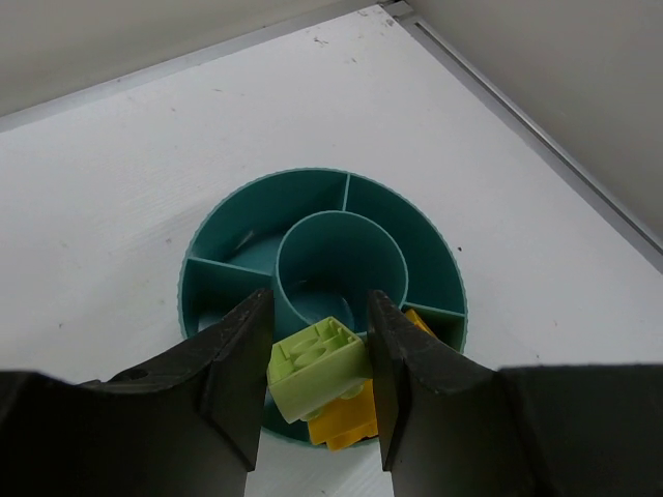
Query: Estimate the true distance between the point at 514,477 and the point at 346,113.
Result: Estimated: 0.389 metres.
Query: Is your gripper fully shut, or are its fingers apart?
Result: partly open, with a green block between the fingers
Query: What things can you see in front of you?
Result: a teal divided container, toy bricks, a white surface
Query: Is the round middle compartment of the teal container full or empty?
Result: it looks empty
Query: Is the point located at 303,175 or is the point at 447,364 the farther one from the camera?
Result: The point located at 303,175, it's more distant.
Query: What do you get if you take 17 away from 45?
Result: Taking 17 away from 45 leaves 28.
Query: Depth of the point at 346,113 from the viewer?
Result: I'd estimate 0.391 metres.
